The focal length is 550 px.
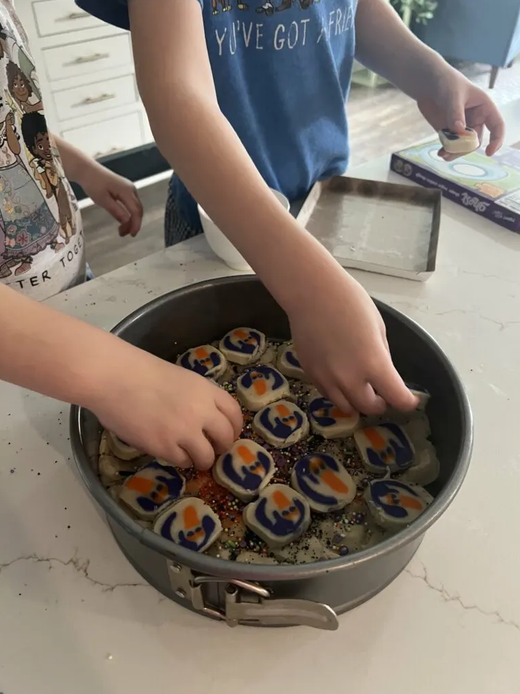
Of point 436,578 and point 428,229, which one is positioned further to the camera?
point 428,229

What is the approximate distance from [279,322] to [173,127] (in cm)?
24

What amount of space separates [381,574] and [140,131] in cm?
195

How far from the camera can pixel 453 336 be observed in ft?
2.11

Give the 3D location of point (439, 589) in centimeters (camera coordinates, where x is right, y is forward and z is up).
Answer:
(14, 43, -19)

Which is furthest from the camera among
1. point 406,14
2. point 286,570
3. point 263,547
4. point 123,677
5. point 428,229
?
point 406,14

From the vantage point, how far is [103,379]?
1.29 feet

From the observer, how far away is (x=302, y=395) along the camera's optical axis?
0.59 metres

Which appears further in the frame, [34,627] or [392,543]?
[34,627]

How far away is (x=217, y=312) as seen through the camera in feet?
2.01

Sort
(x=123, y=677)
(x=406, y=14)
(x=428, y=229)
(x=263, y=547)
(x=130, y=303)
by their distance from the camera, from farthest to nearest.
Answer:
(x=406, y=14), (x=428, y=229), (x=130, y=303), (x=263, y=547), (x=123, y=677)

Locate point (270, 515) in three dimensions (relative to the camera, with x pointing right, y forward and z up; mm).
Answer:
(9, 456, -138)

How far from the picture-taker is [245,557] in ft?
1.48

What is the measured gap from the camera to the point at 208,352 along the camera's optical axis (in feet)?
1.98

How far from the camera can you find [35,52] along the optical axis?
1657 mm

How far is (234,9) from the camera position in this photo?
2.09ft

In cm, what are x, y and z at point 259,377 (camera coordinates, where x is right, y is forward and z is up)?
(0, 57, -3)

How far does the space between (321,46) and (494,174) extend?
13.5 inches

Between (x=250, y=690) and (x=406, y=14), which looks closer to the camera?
(x=250, y=690)

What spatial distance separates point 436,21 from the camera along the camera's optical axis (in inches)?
109

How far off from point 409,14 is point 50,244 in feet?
8.99

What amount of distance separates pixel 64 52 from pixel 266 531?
1.75 meters

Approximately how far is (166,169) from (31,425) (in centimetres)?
175
